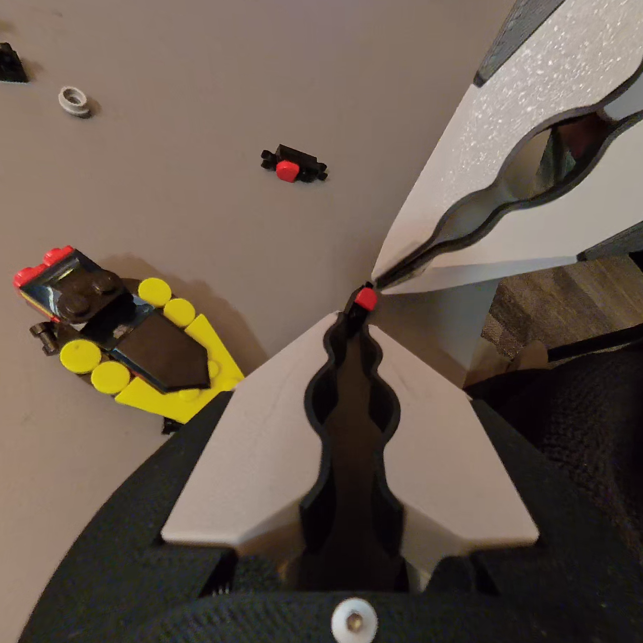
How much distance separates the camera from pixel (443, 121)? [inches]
Its depth is about 9.1 in.
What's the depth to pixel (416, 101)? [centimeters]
22.4 cm, roughly.
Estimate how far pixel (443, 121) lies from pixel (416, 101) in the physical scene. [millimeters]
Best guess: 20 mm.
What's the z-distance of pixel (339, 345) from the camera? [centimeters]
About 12.3 cm.
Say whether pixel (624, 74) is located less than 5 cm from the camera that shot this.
nope
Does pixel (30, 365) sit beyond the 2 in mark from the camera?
yep
